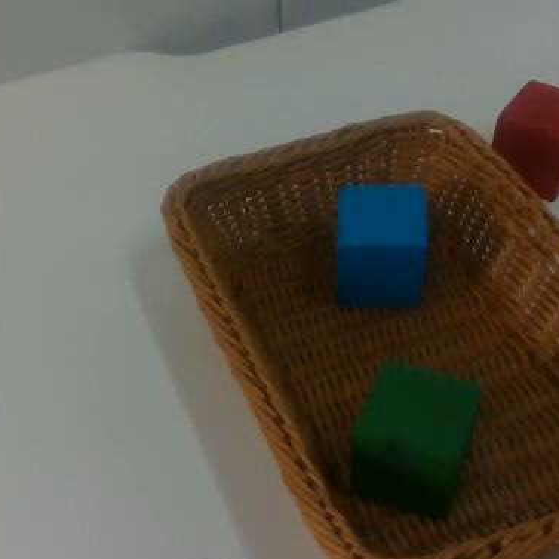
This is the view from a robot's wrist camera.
A scan reads the image's pixels row by row starting from the bottom. Which does it reach first, the red cube at pixel (544, 125) or the green cube at pixel (412, 429)? Answer: the green cube
Tearing strips off a print of this image starting at its bottom, which of the green cube at pixel (412, 429) or the red cube at pixel (544, 125) is torn away first? Answer: the green cube
Suppose a toy car drives from the red cube at pixel (544, 125) straight to the photo's left side. Does it have to cross the middle of the photo? Answer: yes
When pixel columns are numbered from the right, which object has the smaller column index, the red cube at pixel (544, 125) or the green cube at pixel (412, 429)? Answer: the red cube
